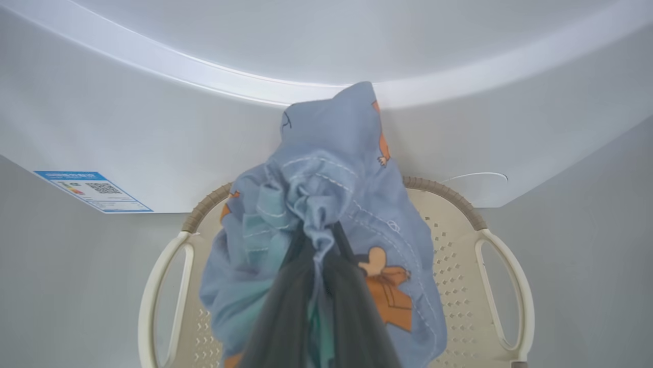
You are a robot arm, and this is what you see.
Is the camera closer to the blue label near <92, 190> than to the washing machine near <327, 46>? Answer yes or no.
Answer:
no
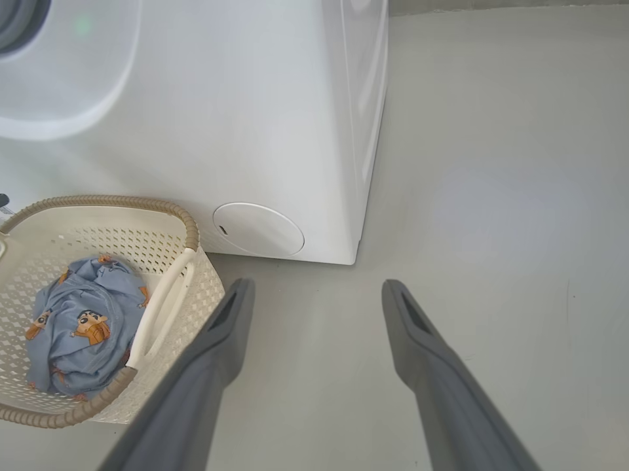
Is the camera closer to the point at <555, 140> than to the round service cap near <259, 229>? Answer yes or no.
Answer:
no
